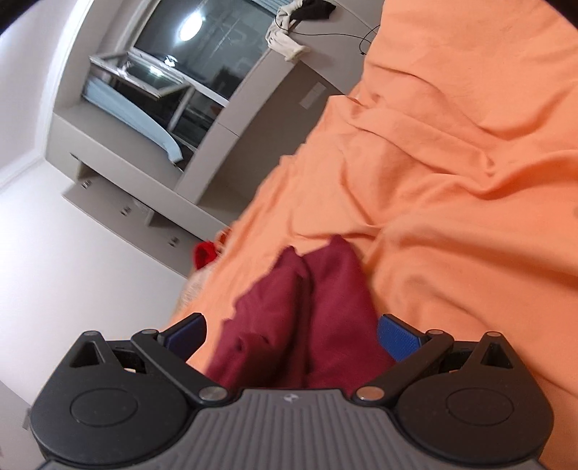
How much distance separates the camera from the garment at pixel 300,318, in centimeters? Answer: 25.0 centimeters.
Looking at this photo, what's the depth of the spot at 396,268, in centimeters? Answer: 20.4 centimeters or so.
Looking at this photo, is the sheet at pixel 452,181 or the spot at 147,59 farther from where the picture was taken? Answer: It's the spot at 147,59.
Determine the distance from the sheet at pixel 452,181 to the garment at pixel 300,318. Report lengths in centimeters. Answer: It's about 18.4 centimeters.
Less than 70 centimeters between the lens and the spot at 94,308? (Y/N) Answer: N
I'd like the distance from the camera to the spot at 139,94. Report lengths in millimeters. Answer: Roughly 1992 millimeters.
